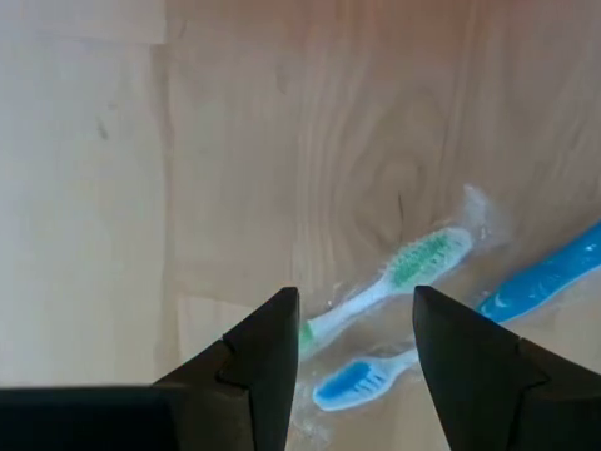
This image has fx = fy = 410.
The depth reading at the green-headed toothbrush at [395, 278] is 0.140 meters.
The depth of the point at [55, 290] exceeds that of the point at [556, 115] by 0.061 meters.
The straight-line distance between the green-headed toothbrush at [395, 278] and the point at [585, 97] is 0.079 meters.
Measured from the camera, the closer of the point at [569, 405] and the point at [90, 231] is the point at [569, 405].
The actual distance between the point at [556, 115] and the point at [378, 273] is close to 0.073 meters.
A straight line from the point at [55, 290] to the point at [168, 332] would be 0.053 meters long.
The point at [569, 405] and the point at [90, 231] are 0.165 meters apart.
